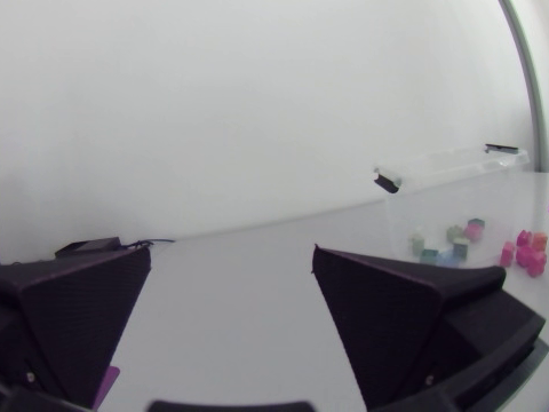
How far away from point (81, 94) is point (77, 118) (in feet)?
0.30

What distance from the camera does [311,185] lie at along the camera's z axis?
794 millimetres

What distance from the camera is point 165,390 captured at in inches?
9.38

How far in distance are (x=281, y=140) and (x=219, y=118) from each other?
0.20 metres

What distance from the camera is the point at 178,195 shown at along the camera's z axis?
776 millimetres

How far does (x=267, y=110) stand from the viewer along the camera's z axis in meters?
0.73

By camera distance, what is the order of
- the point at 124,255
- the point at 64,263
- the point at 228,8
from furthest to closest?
the point at 228,8 > the point at 124,255 > the point at 64,263

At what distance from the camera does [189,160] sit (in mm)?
751

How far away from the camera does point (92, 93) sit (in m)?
0.67

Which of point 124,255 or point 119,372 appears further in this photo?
point 119,372

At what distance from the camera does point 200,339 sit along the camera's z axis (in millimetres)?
338

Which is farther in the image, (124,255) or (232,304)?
(232,304)

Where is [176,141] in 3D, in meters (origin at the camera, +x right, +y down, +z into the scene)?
(-0.296, -0.197, 0.733)

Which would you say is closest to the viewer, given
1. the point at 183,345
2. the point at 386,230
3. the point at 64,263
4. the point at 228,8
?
the point at 64,263

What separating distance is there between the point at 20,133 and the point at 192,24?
869mm

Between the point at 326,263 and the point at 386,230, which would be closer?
the point at 326,263

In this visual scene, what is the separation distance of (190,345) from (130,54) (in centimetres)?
84.5

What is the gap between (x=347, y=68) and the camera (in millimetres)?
708

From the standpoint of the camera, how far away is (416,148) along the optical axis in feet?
2.57

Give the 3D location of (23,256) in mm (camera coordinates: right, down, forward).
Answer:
(-1201, 290, 805)

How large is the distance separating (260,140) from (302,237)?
309 millimetres

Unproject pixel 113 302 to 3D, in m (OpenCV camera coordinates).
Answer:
(-0.050, 0.033, 0.068)

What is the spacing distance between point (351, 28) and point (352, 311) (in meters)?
0.88
